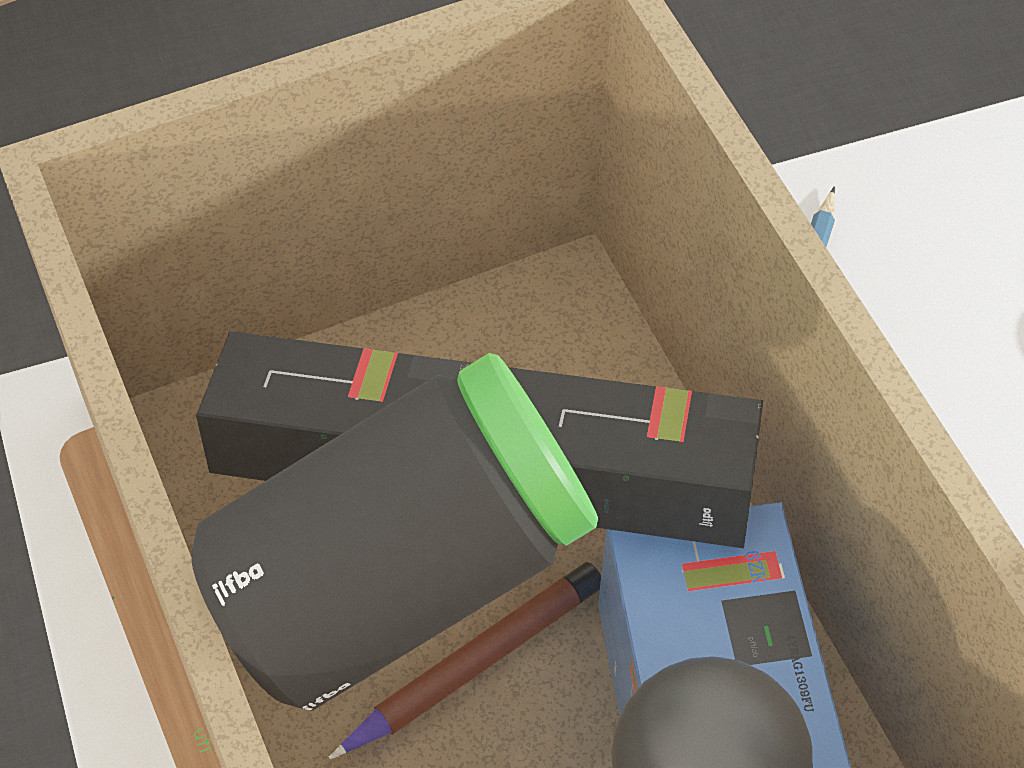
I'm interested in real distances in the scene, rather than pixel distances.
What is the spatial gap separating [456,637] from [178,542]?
0.193 m

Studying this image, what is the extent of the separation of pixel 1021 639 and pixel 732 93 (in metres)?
1.354

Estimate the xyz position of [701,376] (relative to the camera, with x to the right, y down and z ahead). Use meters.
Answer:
(0.082, -0.003, 0.803)

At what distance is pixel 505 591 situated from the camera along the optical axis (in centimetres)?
59.8

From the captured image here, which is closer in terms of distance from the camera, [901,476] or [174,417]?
[901,476]

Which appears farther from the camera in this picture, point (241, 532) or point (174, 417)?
point (174, 417)

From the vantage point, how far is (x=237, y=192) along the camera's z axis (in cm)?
74.4

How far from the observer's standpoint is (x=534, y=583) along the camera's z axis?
2.554 ft

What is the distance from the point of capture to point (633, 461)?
2.243ft

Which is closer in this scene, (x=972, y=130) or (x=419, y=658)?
(x=419, y=658)

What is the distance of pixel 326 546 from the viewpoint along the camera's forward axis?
57.4cm

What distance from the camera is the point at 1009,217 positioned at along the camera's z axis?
88.7 cm

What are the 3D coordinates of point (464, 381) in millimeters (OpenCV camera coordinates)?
(-15, -1, 590)

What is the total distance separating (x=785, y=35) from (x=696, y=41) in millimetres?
94

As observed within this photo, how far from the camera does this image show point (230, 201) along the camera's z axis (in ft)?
2.449

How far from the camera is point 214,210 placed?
2.450ft

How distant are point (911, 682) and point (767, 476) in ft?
0.365

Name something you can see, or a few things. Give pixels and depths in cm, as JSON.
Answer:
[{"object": "jar", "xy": [389, 534], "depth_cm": 57.2}]
